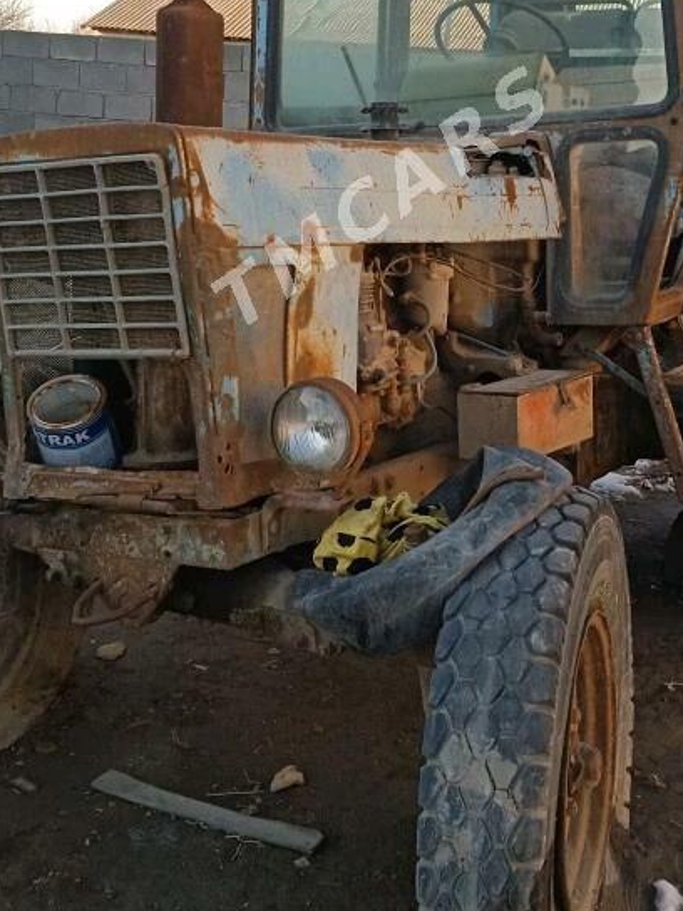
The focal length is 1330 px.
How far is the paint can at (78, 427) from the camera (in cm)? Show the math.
Endpoints: (71, 373), (71, 468)
Real size: about 19.2 cm
Size in the image = 468 - 373 = 95 px
Depth = focal length * real size / size in the image = 1330 * 19.2 / 95 = 268.8 cm
